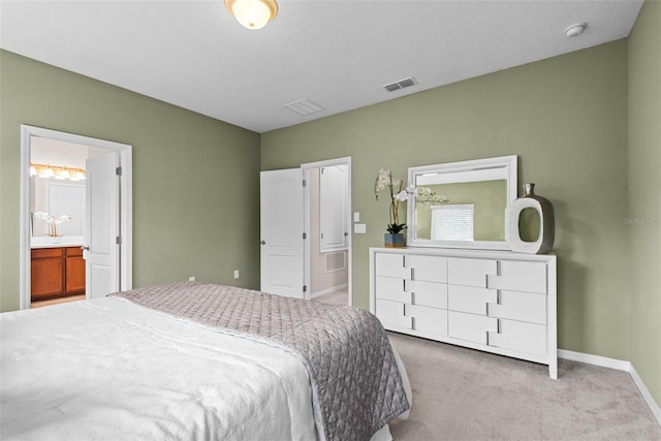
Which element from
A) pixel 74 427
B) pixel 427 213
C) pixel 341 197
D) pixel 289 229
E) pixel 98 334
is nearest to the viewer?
pixel 74 427

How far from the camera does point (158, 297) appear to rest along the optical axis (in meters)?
2.04

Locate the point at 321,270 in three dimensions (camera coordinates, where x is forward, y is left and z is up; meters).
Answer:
(5.26, 0.14, -0.82)

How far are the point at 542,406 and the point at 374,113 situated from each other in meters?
3.24

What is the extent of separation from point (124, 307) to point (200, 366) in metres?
1.11

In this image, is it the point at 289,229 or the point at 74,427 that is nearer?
the point at 74,427

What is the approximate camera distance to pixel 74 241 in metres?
5.54

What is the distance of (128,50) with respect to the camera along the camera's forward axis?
8.79ft

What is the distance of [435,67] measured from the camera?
300 centimetres

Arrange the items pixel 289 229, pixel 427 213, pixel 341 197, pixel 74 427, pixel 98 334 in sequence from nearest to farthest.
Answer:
pixel 74 427 → pixel 98 334 → pixel 427 213 → pixel 289 229 → pixel 341 197

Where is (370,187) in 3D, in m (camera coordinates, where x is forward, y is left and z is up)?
(3.94, -0.49, 0.41)

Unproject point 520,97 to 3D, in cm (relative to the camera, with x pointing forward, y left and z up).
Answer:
(299, -178, 115)

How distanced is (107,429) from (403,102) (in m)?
3.73

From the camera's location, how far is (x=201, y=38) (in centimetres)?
252

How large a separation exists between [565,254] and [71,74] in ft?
15.7

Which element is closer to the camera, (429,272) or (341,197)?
(429,272)

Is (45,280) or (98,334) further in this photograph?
(45,280)

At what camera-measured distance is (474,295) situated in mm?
2771

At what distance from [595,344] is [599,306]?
0.32 meters

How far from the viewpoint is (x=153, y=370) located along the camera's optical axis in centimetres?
106

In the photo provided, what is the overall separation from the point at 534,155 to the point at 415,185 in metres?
1.15

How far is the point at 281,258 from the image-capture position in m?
4.70

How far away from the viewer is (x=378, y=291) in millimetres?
3324
